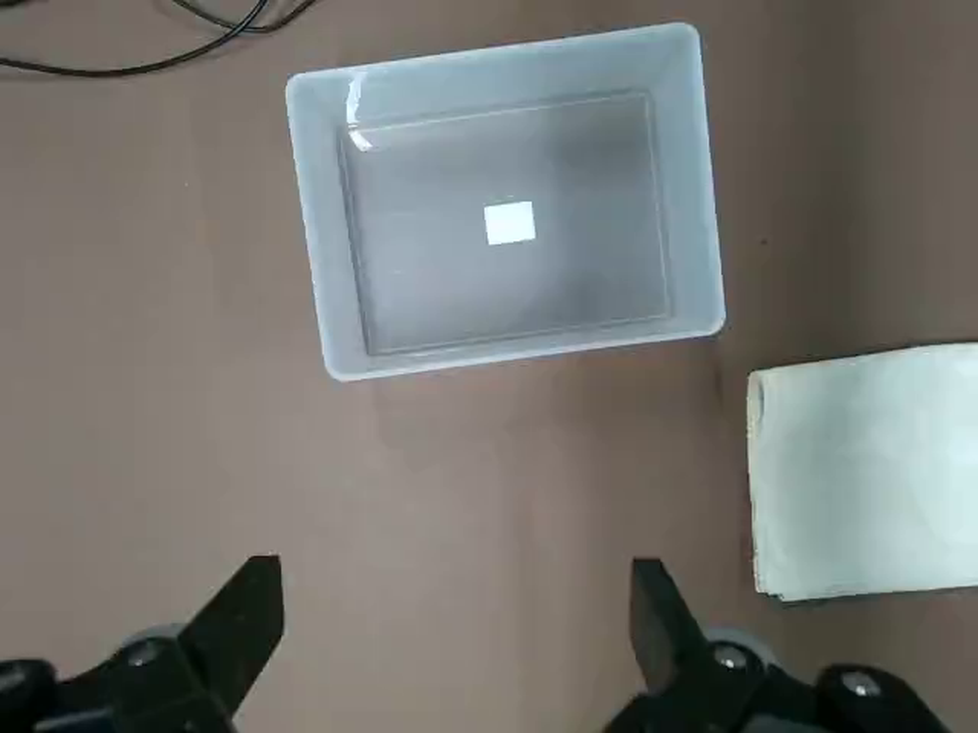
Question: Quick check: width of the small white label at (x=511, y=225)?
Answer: 45 millimetres.

